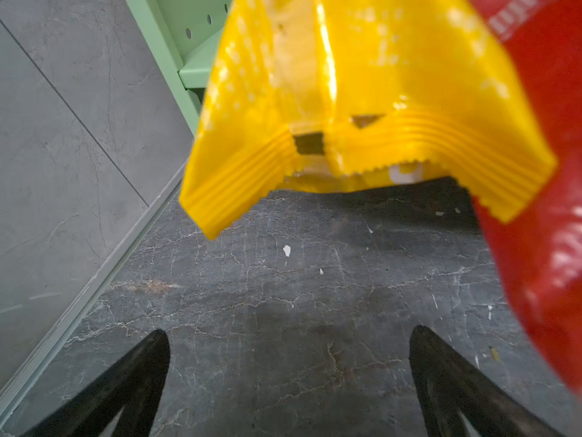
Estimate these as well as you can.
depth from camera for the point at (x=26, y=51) 20.3 centimeters
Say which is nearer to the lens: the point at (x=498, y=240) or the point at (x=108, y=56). the point at (x=498, y=240)
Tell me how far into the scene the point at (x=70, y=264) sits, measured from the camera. 25.6 centimeters
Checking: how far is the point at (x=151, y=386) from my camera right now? 8.7 centimeters
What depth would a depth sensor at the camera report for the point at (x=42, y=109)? 21.9 centimeters
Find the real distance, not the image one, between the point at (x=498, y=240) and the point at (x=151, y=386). 11.0 centimeters
